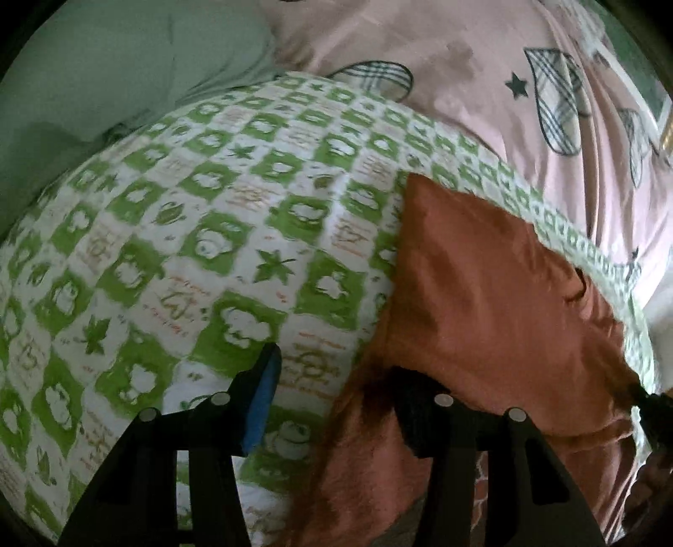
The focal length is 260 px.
Camera distance of the rust-orange knit sweater located at (496, 303)?
(a) 15.2 in
(b) 33.1 in
(c) 7.0 in

c

Is it the case that the green-and-white checkered quilt located at (209, 234) is closer to the camera than pixel (197, 102)?
(a) Yes
(b) No

a

Compute the depth of pixel (197, 270) in camera coordinates.
(a) 5.4 in
(b) 57.5 in
(c) 26.1 in
(d) 11.9 in

a

What's the camera's distance to pixel (173, 195)?
(a) 9.9 in
(b) 6.3 in

b

How much distance separates the camera from pixel (229, 196)?
(a) 6.9 in
(b) 10.4 in
(c) 15.6 in
(d) 4.6 in

a

In this picture, how far from the camera is pixel (445, 348)?
(a) 12.7 in
(b) 5.5 in
(c) 8.4 in
(d) 3.6 in

b

Estimate the camera's range to pixel (446, 183).
(a) 5.1 in
(b) 10.3 in

b

